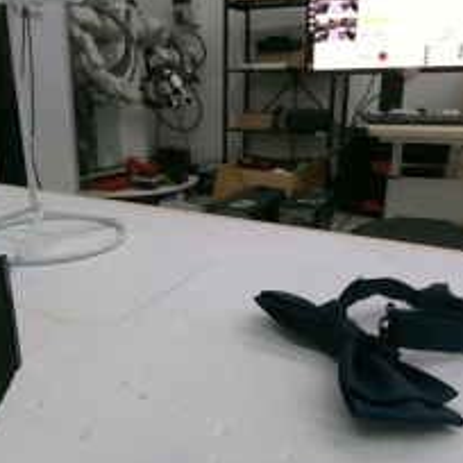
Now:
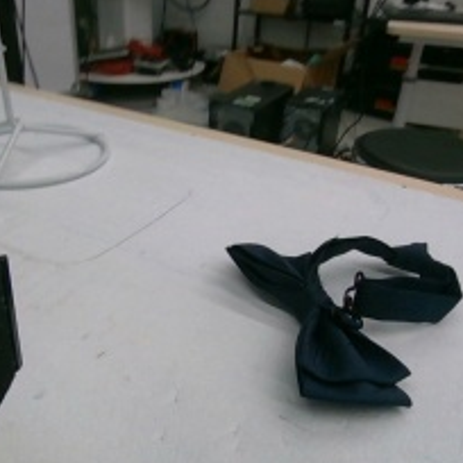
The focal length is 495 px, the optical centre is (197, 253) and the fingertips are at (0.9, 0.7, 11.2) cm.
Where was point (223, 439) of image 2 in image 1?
out of view
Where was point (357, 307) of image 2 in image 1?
[392, 336]
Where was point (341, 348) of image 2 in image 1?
[385, 371]
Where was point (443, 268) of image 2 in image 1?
out of view
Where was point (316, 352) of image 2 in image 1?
[360, 376]
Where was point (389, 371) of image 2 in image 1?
[436, 391]
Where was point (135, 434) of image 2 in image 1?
out of view
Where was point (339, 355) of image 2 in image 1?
[384, 377]
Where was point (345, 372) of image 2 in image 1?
[393, 391]
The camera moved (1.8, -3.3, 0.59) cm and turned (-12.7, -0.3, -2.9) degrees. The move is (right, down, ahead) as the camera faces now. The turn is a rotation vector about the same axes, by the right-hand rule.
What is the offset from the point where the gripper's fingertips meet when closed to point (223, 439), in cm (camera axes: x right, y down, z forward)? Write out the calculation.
In image 1: out of view, so can't triangulate
Depth ≈ 18.8 cm
Right of the camera = (x − centre x) × depth / focal length = (223 − 197) × 18.8 / 495 = 1.0 cm
Down from the camera = (y − centre y) × depth / focal length = (439 − 253) × 18.8 / 495 = 7.1 cm
From the fingertips = (right, down, depth) − fingertips = (1.0, 7.1, 18.8) − (0.9, 0.7, 11.2) = (0.1, 6.4, 7.6) cm
Between the fingers? no
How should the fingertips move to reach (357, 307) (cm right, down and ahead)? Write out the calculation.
In image 1: (392, 336)
Lens distortion: small
Without the rotation = (392, 336) rotated by (12.7, 0.3, 2.9) degrees = (391, 235)
Parallax in y = 235 − 307 = -72 px
Pixels from centre = 235 − 253 = -18 px
Depth = (focal length × move down − pixels from centre × move ahead) / parallax = (495 × (-3.3) − (-18) × 0.59) / (-72) = (-1633.5 − (-10.62)) / (-72) = -1622.88 / (-72) = 22.5 cm
Right of the camera = (x − centre x) × depth / focal length = (357 − 197) × 22.5 / 495 = 7.3 cm
Down from the camera = (y − centre y) × depth / focal length = (307 − 253) × 22.5 / 495 = 2.5 cm
From the fingertips = (right, down, depth) − fingertips = (7.3, 2.5, 22.5) − (0.9, 0.7, 11.2) = (6.4, 1.8, 11.3) cm
Between the fingers? no
